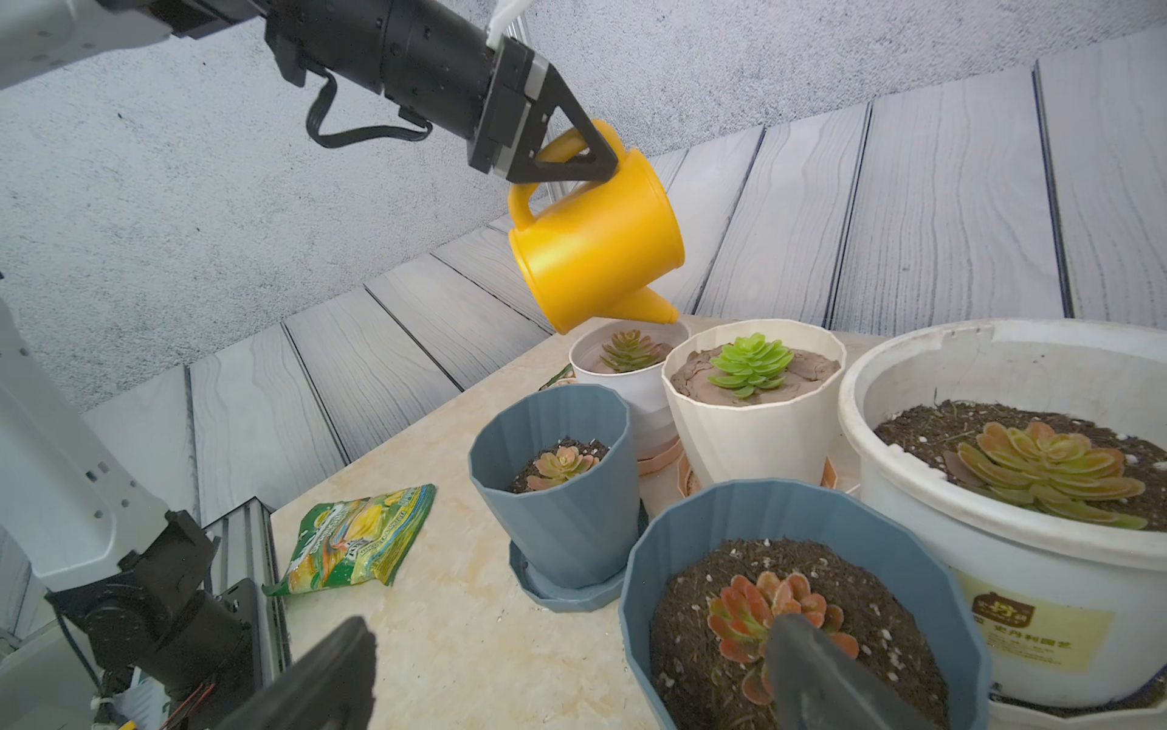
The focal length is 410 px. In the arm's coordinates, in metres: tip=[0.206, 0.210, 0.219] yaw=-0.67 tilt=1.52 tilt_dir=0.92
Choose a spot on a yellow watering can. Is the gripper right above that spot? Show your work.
Yellow watering can: at (596, 253)
Going straight down, the gripper lands: below the picture
Gap right in the picture ≈ 0.018 m
Gap up in the picture ≈ 0.258 m
Picture right, in the arm's axes = (cos(yaw), sin(yaw)) = (cos(-0.67), sin(-0.67)) = (0.784, -0.621)
Picture up, in the arm's axes = (-sin(yaw), cos(yaw)) = (0.621, 0.784)
Move = gap right * picture right + gap up * picture up = 0.018 * (0.784, -0.621) + 0.258 * (0.621, 0.784) = (0.174, 0.191) m
Goal = tip + move = (0.206, 0.210) + (0.174, 0.191) = (0.380, 0.401) m
Length of the move = sqrt(0.174^2 + 0.191^2) = 0.258 m
Lined up (within 0.02 m)? 0.258 >= 0.02, so no
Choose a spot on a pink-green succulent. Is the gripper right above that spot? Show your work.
Pink-green succulent: at (629, 350)
Going straight down, the gripper lands: below the picture
Gap right in the picture ≈ 0.026 m
Gap up in the picture ≈ 0.328 m
Picture right, in the arm's axes = (cos(yaw), sin(yaw)) = (cos(-0.67), sin(-0.67)) = (0.784, -0.621)
Picture up, in the arm's axes = (-sin(yaw), cos(yaw)) = (0.621, 0.784)
Move = gap right * picture right + gap up * picture up = 0.026 * (0.784, -0.621) + 0.328 * (0.621, 0.784) = (0.224, 0.241) m
Goal = tip + move = (0.206, 0.210) + (0.224, 0.241) = (0.430, 0.451) m
Length of the move = sqrt(0.224^2 + 0.241^2) = 0.329 m
Lined up (within 0.02 m)? 0.329 >= 0.02, so no
